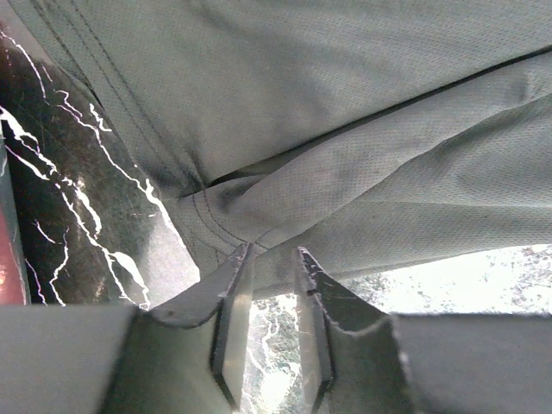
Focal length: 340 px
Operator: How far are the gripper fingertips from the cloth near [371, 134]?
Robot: About 7.0 cm straight-line.
